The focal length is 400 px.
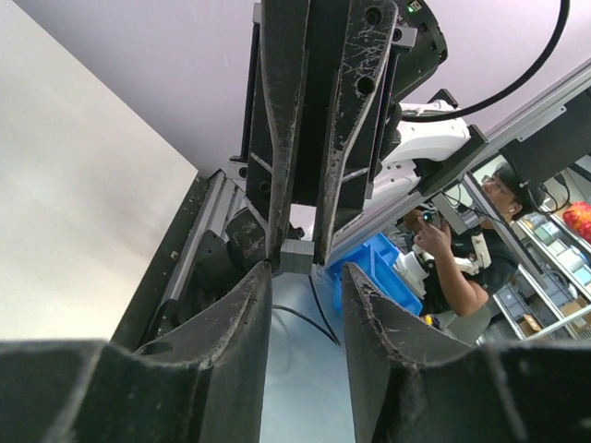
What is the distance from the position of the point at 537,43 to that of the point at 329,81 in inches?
26.35

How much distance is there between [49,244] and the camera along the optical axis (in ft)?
1.297

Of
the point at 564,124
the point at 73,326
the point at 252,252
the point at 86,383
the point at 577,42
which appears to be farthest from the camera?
the point at 564,124

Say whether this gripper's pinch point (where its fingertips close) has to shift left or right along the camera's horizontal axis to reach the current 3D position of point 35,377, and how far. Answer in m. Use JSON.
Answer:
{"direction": "left", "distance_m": 0.025}

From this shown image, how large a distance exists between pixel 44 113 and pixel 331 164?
493 millimetres

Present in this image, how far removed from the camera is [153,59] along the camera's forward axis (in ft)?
2.276

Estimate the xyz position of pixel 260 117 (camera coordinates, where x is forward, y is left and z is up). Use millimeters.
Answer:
(193, 17, 50)

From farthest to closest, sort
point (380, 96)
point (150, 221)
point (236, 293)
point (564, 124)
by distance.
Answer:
1. point (564, 124)
2. point (150, 221)
3. point (380, 96)
4. point (236, 293)

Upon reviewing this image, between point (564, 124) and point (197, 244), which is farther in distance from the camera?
point (564, 124)

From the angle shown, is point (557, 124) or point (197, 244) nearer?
point (197, 244)

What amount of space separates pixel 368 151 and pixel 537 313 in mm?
4193

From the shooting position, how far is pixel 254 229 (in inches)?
18.45

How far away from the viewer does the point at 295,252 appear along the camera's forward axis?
134 millimetres

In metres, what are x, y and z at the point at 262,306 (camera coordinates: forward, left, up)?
(0.111, 0.009, -0.024)

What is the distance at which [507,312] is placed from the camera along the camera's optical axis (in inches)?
148.39

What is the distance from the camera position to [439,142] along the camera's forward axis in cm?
44.5

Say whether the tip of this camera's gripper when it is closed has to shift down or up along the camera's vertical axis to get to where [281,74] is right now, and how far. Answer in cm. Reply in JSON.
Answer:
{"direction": "up", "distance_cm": 8.1}

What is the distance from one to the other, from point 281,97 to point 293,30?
33 millimetres

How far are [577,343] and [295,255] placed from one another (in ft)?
0.342

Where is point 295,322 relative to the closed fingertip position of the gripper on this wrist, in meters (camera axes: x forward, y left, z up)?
(0.520, 0.004, -0.151)

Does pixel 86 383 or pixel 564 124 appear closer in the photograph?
pixel 86 383

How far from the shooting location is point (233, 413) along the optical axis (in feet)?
0.230

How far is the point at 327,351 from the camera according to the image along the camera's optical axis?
0.694 meters

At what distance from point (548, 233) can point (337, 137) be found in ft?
14.533

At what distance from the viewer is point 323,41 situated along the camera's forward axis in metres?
0.181

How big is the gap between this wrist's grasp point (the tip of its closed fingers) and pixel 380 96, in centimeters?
9.4

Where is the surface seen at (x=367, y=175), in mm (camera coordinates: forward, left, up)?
(199, -36, 23)
